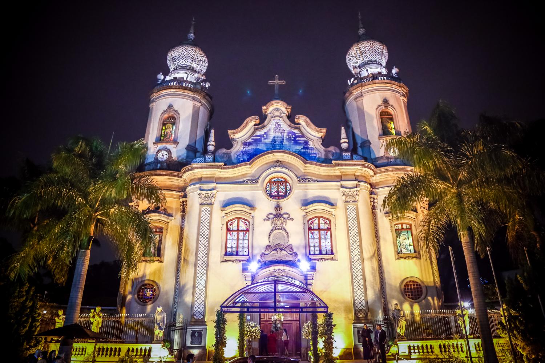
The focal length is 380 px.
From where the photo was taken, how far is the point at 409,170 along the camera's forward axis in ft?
70.7

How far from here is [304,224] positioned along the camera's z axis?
20.2 metres

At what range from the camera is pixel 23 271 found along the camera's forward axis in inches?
559

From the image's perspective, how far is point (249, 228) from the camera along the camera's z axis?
66.9 ft

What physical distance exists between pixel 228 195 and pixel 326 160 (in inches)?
233

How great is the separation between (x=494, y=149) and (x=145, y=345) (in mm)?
15494

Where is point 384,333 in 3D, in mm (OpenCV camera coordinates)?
(3901, 5282, 13320)

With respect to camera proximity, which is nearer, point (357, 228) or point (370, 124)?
point (357, 228)

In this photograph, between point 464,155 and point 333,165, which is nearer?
point 464,155

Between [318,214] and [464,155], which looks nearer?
[464,155]

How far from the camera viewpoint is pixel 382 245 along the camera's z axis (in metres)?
20.0

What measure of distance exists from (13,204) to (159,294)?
815 centimetres

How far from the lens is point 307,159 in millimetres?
22188

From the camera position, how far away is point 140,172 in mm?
22922

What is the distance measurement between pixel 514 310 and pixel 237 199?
1352 cm

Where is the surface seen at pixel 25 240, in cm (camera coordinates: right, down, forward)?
(-1047, 249, 1627)

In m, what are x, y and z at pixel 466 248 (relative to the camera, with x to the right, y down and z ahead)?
(6.89, 2.38, 13.66)

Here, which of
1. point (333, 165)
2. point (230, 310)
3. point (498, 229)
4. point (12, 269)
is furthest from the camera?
point (498, 229)

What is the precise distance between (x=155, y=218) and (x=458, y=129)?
620 inches

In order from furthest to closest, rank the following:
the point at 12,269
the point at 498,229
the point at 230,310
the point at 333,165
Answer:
the point at 498,229 > the point at 333,165 > the point at 230,310 > the point at 12,269

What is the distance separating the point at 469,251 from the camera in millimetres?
13594

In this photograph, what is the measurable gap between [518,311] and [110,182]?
47.3 ft

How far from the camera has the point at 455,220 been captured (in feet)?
45.4
